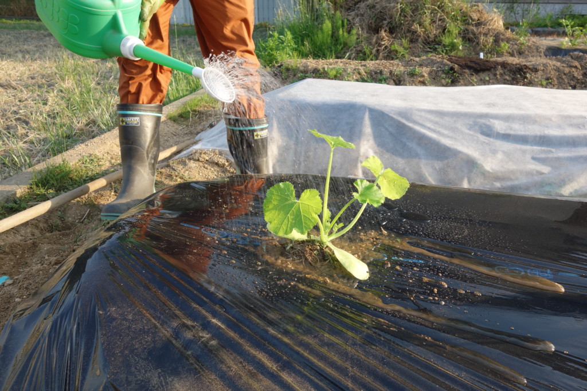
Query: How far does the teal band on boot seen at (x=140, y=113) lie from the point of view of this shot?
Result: 1.756 m
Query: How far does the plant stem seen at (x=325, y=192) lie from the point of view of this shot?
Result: 1.262 m
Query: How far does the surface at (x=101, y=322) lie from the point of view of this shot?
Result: 1.062 m
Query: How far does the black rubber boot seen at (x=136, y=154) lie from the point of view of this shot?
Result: 1.766 m
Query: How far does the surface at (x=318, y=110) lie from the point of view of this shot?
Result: 2.079 m
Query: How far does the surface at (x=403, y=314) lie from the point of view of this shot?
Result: 1.085 m
